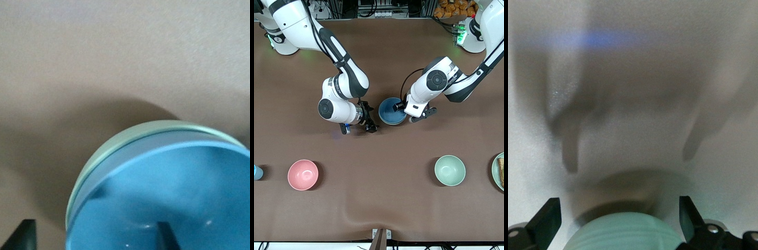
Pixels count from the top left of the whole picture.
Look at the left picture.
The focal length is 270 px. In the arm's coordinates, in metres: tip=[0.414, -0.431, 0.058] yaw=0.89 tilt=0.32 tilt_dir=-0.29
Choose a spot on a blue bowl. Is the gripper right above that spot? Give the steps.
Blue bowl: at (200, 206)
Spot straight below the gripper: (91, 201)
Gap right in the image ≈ 0.086 m
Gap up in the image ≈ -0.013 m
Image right, in the arm's axes = (cos(yaw), sin(yaw)) = (cos(0.89), sin(0.89)) = (0.629, 0.777)
Image up, in the arm's axes = (-sin(yaw), cos(yaw)) = (-0.777, 0.629)
Move = gap right · image right + gap up · image up = 0.086 · (0.629, 0.777) + (-0.013) · (-0.777, 0.629) = (0.064, 0.059) m
New position = tip + move = (0.414, -0.431) + (0.064, 0.059) = (0.478, -0.372) m
Length of the move = √(0.064² + 0.059²) = 0.087 m
Lined up (within 0.02 m)? 0.087 ≥ 0.02, so no
